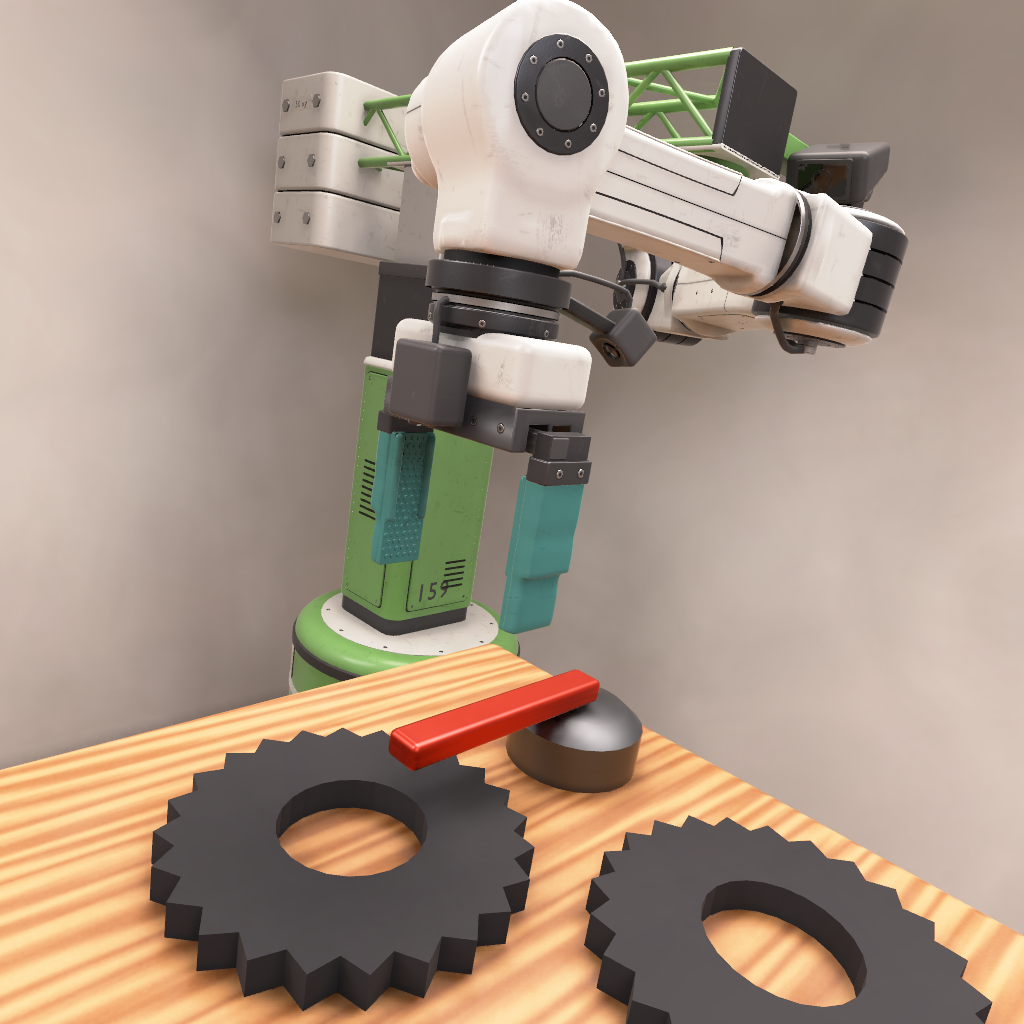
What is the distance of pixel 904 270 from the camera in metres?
1.36

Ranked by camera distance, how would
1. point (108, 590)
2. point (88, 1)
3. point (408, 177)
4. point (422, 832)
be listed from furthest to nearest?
point (108, 590)
point (88, 1)
point (408, 177)
point (422, 832)

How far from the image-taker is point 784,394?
1.53m

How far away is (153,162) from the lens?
1.44 meters

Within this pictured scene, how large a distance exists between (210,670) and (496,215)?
172.3cm

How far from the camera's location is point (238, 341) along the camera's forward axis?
1.65m

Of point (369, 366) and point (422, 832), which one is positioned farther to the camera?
point (369, 366)

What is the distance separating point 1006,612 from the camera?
4.213 feet

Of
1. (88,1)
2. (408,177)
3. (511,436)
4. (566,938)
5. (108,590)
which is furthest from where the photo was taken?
(108,590)

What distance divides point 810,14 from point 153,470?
157.1 centimetres

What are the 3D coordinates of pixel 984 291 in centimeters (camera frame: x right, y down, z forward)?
(78.9, -36.8, 127.8)

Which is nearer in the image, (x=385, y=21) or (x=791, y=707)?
(x=791, y=707)

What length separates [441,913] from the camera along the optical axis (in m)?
0.34

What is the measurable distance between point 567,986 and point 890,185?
145.4cm

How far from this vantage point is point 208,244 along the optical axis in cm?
154.8

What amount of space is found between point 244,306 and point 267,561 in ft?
1.96

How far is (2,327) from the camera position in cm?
133.9

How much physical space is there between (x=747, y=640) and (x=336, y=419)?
1.08 meters

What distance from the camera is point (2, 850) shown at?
365mm

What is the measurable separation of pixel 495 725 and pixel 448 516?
0.83m

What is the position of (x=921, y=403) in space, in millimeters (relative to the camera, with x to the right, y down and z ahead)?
(725, -192, 1355)

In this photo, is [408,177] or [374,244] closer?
[408,177]

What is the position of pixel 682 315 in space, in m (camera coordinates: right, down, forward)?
(0.182, -0.210, 0.816)
